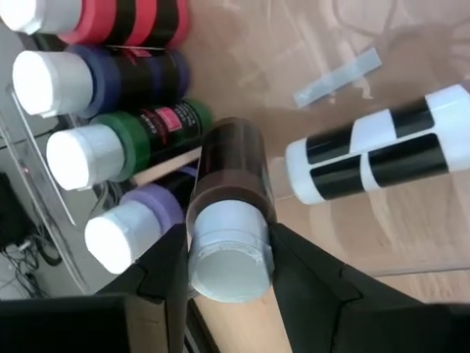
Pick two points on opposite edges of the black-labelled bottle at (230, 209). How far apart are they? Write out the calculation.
Real size: about 3.0 cm
Opposite edges: (189, 207), (274, 212)
Size in pixels = sqrt((274 - 189)^2 + (212 - 207)^2) = 85 px
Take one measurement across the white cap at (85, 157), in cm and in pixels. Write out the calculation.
Real size: about 2.5 cm
Opposite edges: (79, 128), (91, 185)
Size in pixels = sqrt((91 - 79)^2 + (185 - 128)^2) = 58 px
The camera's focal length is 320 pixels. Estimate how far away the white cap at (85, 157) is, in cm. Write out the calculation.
Depth = focal length * real size / size in pixels = 320 * 2.5 / 58 = 13.8 cm
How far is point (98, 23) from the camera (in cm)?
13.5
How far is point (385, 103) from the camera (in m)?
0.144
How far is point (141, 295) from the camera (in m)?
0.060
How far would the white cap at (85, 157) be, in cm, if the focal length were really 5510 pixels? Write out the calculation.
Depth = focal length * real size / size in pixels = 5510 * 2.5 / 58 = 237.5 cm
